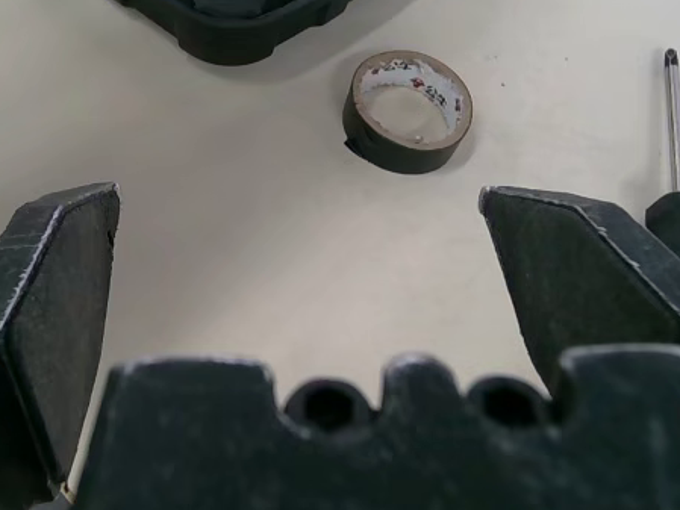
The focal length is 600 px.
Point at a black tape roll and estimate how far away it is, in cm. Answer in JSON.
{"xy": [400, 68], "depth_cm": 24.4}
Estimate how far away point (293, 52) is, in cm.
25.8
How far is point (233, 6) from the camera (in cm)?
25.1
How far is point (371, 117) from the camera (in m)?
0.226
